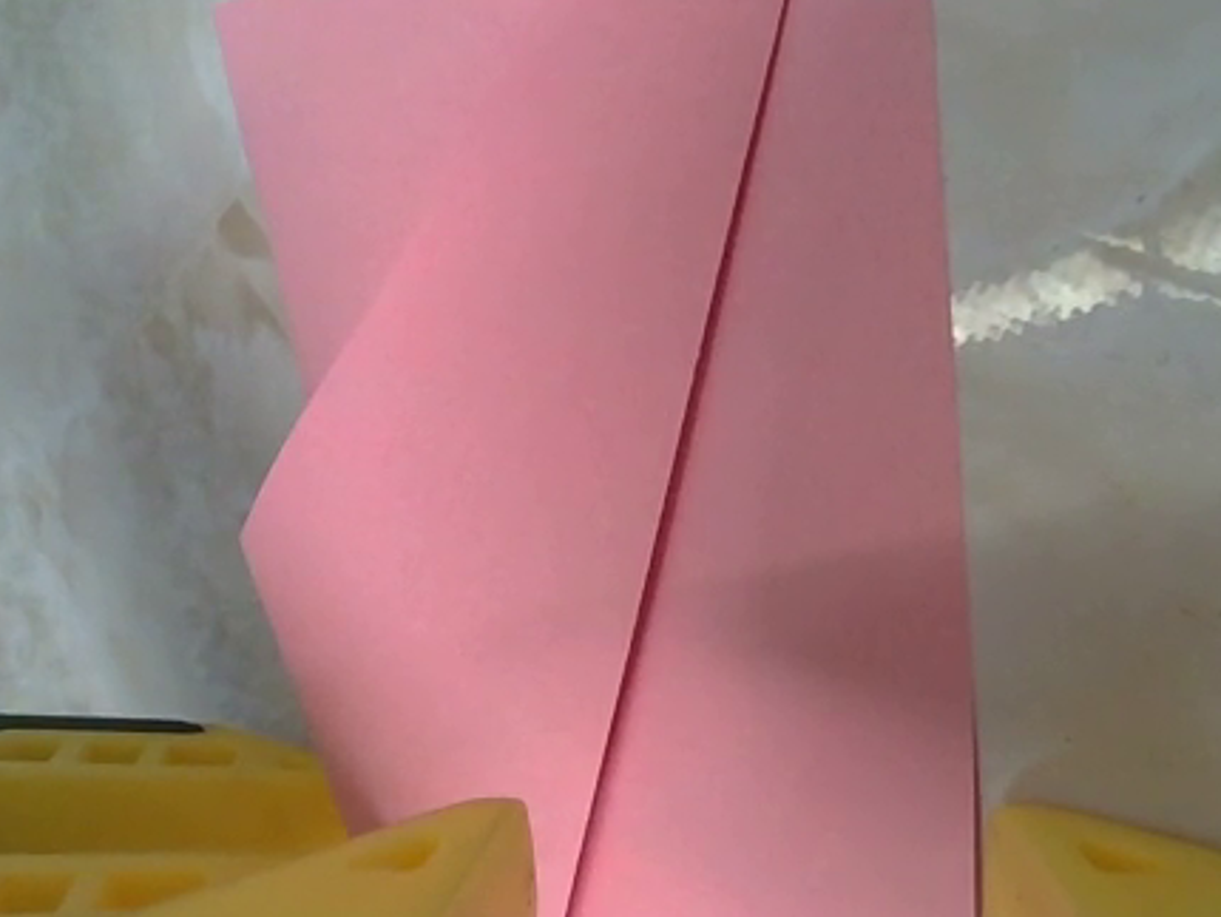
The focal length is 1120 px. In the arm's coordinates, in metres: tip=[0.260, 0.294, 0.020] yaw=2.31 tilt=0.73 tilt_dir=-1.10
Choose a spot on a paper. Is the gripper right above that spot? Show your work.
Paper: at (699, 447)
Where the gripper would land: (837, 796)
Error right in the picture: about -0.016 m
Error up in the picture: about 0.030 m
Picture right, in the arm's axes = (cos(yaw), sin(yaw)) = (cos(2.31), sin(2.31)) = (-0.674, 0.739)
Picture up, in the arm's axes = (-sin(yaw), cos(yaw)) = (-0.739, -0.674)
Move = error right * picture right + error up * picture up = -0.016 * (-0.674, 0.739) + 0.030 * (-0.739, -0.674) = (-0.011, -0.032) m
Goal = tip + move = (0.260, 0.294) + (-0.011, -0.032) = (0.249, 0.262) m
Distance to move = sqrt((-0.011)^2 + (-0.032)^2) = 0.034 m
Lined up (within 0.02 m)? 0.034 >= 0.02, so no
